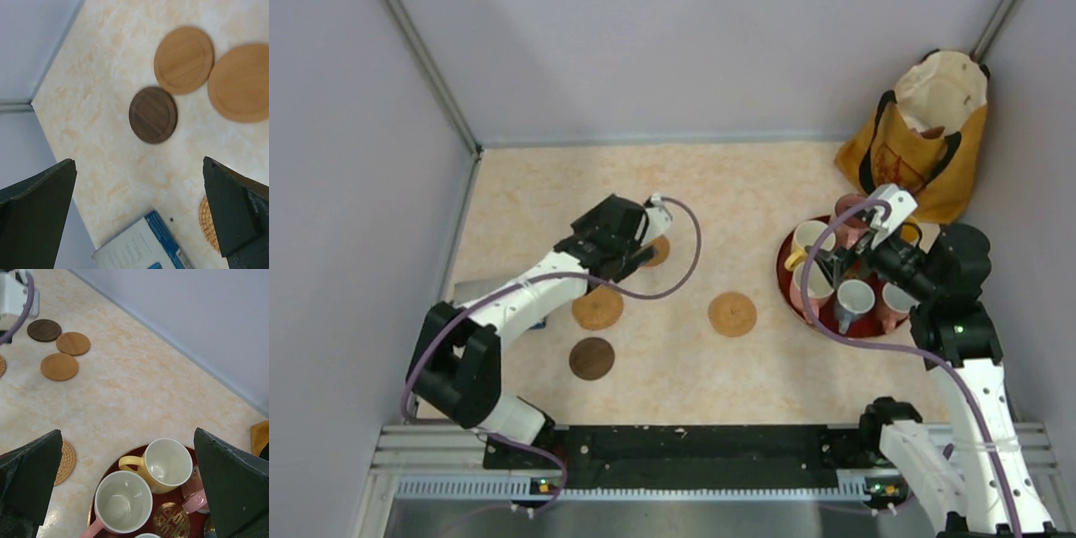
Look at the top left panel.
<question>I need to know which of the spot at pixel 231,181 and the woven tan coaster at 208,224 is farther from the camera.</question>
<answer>The woven tan coaster at 208,224</answer>
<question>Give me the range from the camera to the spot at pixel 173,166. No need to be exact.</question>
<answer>33cm</answer>
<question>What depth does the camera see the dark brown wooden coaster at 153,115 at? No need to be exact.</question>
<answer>34cm</answer>
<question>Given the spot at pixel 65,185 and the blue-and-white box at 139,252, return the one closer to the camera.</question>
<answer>The spot at pixel 65,185</answer>
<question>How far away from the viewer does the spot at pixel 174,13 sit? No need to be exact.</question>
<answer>30cm</answer>
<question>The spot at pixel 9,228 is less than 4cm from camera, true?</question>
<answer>Nope</answer>
